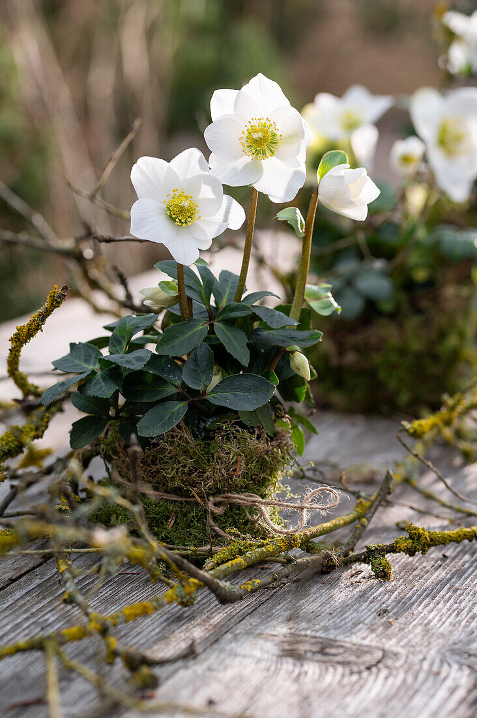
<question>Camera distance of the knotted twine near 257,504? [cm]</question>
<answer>Approximately 57.0 centimeters</answer>
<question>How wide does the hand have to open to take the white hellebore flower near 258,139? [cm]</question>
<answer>Approximately 7.2 centimeters</answer>
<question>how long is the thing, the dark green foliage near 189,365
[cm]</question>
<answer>Approximately 17.3 centimeters</answer>
